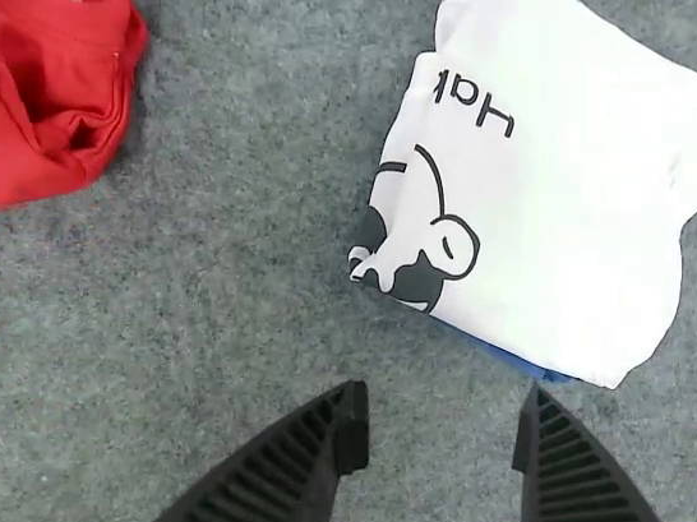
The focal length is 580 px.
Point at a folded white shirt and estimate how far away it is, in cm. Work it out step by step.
Pixel: (562, 193)
Opposite edges: (481, 343), (612, 24)
Apparent span = √((612 − 481)² + (343 − 24)²) = 345 px
Physical span ≈ 15.6 cm
Depth = focal length × physical span / apparent span = 580 × 15.6 / 345 = 26.2 cm
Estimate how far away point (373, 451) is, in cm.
28.3
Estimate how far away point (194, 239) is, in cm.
26.5
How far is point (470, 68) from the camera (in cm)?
25.5
